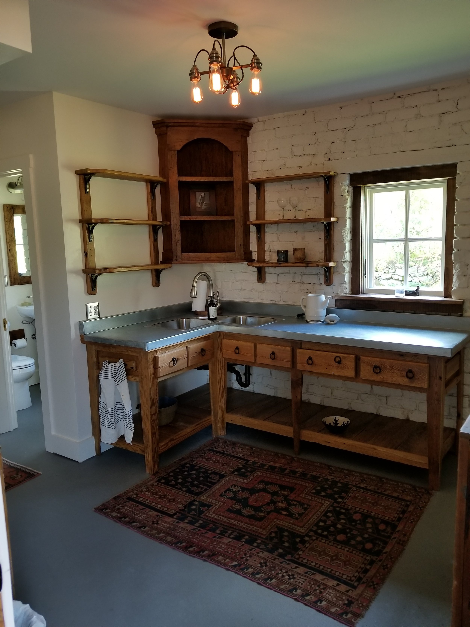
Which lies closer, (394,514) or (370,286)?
(394,514)

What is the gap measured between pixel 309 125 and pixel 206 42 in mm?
1424

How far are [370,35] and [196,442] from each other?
2.78 metres

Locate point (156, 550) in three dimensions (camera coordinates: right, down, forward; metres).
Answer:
(-0.38, 1.16, 2.34)

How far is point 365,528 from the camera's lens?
2.44 m

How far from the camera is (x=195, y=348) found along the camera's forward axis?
336 cm

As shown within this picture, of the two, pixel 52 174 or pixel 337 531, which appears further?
pixel 52 174

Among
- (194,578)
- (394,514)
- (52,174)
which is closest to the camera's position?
(194,578)

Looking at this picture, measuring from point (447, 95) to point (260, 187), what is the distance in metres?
1.46

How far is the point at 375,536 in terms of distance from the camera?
2.38m

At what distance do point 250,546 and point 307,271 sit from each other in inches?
83.3

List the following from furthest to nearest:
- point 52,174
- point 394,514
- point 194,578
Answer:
point 52,174 → point 394,514 → point 194,578

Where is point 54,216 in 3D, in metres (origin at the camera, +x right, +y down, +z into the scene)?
(-1.19, -0.64, 3.16)

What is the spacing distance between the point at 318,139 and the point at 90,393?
98.3 inches

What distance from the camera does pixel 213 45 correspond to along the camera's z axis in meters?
2.29

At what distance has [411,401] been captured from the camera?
343cm

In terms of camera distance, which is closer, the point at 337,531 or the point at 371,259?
the point at 337,531

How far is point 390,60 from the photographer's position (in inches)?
104

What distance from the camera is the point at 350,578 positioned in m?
2.10

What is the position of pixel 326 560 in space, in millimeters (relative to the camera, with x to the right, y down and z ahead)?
(427, 1148, 2219)

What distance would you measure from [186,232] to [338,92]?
5.42ft

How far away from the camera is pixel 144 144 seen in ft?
12.2

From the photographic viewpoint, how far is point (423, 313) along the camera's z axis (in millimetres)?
3277
